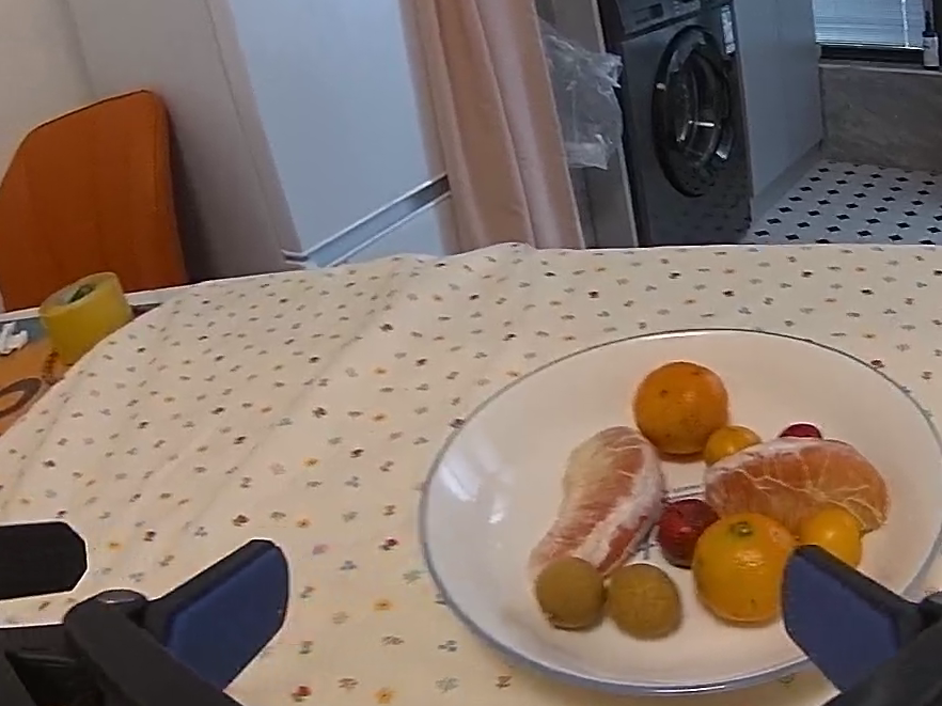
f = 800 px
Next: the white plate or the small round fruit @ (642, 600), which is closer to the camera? The small round fruit
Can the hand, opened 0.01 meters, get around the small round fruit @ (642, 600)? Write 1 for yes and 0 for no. 0
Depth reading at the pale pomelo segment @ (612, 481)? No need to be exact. Approximately 0.32 meters
